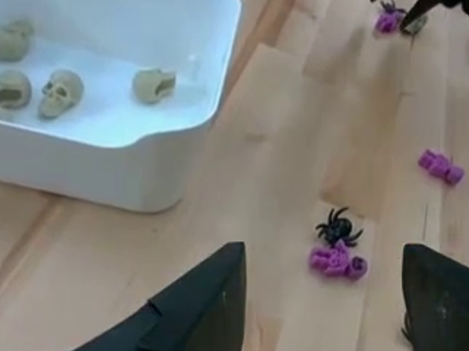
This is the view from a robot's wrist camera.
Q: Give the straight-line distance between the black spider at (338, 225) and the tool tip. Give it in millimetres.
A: Approximately 196 mm.
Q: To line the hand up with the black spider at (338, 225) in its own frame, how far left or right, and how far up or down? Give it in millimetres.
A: Right by 24 mm; down by 75 mm.
